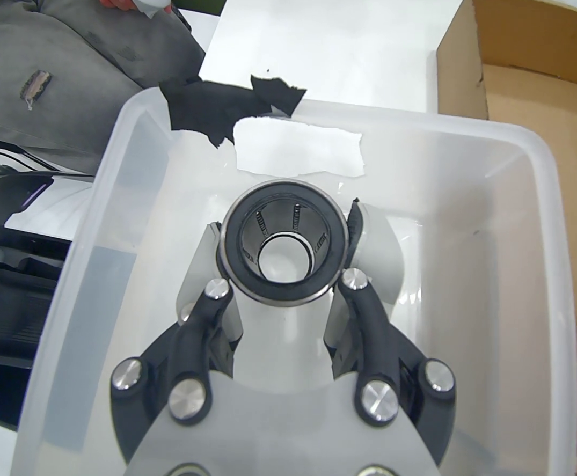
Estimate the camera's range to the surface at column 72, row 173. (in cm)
43.0 cm

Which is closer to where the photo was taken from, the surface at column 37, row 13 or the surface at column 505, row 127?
the surface at column 505, row 127

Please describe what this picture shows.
A two-fingered robotic gripper holds a hollow, ring-shaped metal and black part above a translucent plastic bin, with a cardboard box and a person's clothed leg visible nearby.

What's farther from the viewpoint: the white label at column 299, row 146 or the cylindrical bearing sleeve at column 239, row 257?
the white label

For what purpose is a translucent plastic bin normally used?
Storing or carrying items.

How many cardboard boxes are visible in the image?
One cardboard box.

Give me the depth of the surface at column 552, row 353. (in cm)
8.7 cm

